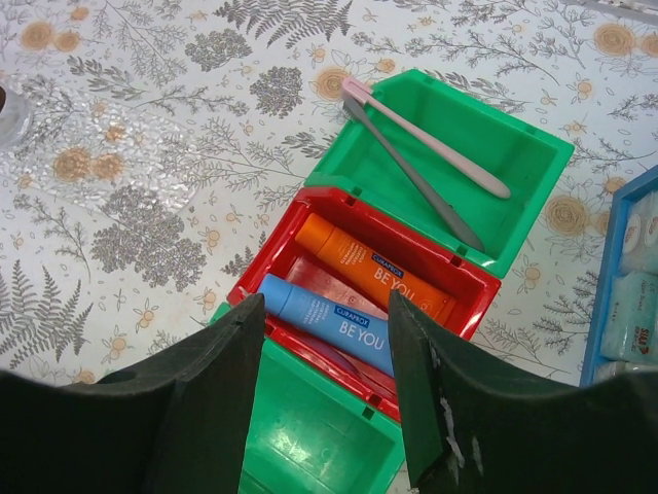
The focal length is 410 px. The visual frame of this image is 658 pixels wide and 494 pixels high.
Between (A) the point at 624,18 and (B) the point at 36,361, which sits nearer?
(B) the point at 36,361

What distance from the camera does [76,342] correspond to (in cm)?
37.6

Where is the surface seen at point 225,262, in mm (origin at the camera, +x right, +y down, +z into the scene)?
(-98, 11, 384)

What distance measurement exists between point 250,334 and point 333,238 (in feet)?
0.68

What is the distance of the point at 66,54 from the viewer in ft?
1.50

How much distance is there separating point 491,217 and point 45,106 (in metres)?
0.49

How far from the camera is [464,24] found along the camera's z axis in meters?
0.43

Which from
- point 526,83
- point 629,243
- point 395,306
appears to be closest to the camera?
point 395,306

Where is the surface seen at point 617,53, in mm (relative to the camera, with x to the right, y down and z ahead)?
(293, -201, 406)

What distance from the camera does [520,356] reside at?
0.34 metres

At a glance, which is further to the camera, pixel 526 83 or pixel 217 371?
pixel 526 83

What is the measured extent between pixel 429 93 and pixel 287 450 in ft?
1.05

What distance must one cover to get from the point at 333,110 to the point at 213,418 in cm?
37.7

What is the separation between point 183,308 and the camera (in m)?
0.38

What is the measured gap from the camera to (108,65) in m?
0.45

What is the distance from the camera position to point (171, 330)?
372mm

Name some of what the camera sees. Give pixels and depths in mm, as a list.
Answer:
- pink toothbrush [432,139]: 359 mm
- green bin [535,154]: 330 mm
- orange tube [375,268]: 330 mm
- blue toothpaste [329,324]: 316 mm
- grey toothbrush [411,175]: 354 mm
- red bin [475,280]: 284 mm

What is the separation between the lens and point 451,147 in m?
0.38
